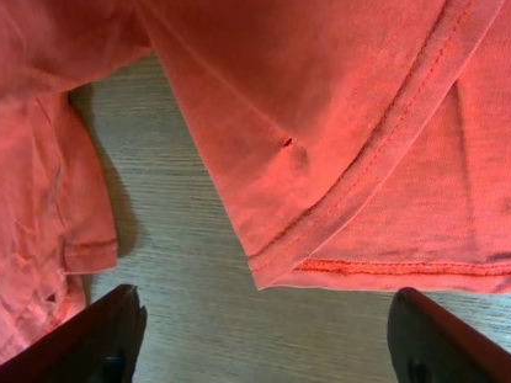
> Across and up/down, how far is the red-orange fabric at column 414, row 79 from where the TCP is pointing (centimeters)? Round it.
5cm right and 4cm up.
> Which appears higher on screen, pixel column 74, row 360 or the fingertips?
The fingertips.
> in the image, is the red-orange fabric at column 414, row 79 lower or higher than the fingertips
Higher.
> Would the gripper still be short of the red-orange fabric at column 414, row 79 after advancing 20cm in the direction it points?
no
